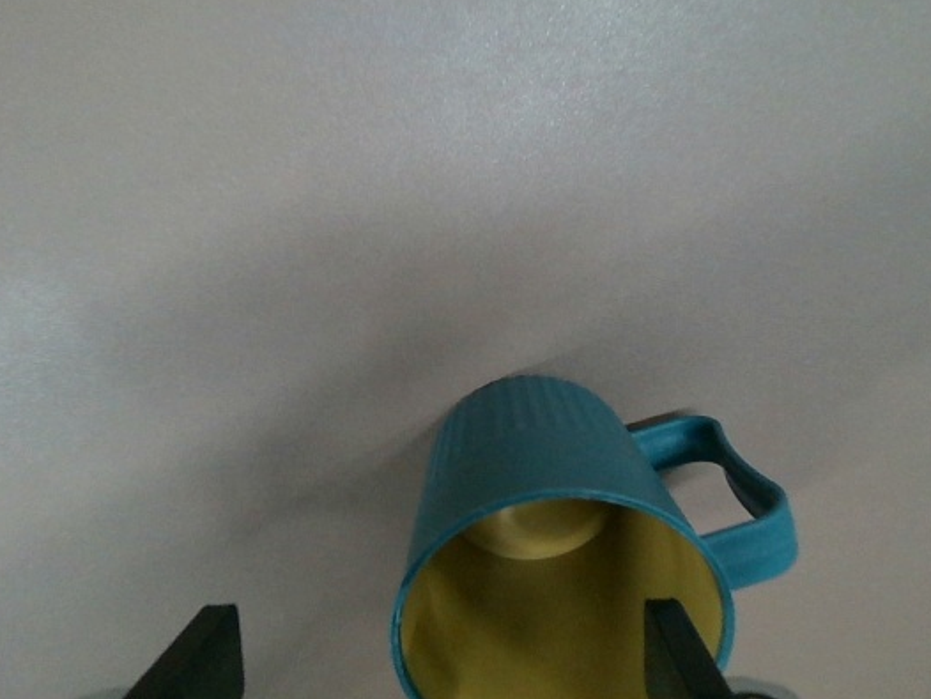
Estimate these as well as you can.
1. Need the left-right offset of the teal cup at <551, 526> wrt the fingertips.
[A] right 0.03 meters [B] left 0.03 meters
A
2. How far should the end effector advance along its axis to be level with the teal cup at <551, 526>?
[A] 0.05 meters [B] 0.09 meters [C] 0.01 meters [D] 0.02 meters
B
